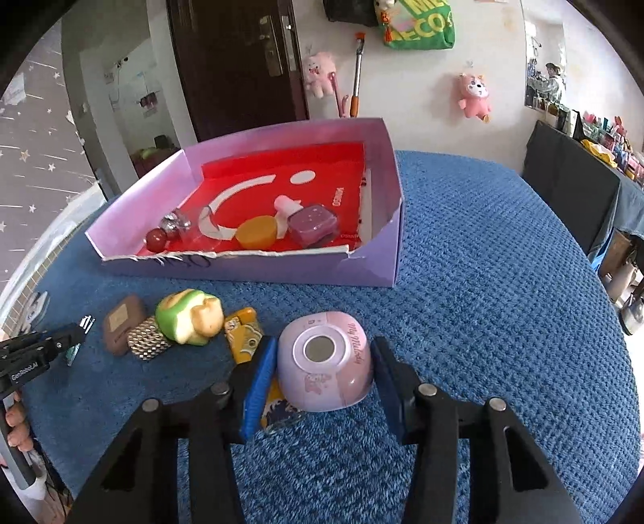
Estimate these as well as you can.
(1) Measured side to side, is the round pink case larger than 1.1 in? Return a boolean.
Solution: True
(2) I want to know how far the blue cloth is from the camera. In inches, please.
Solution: 5.6
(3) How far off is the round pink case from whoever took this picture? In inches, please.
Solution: 4.3
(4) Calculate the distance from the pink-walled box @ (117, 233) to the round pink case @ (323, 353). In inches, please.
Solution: 11.5
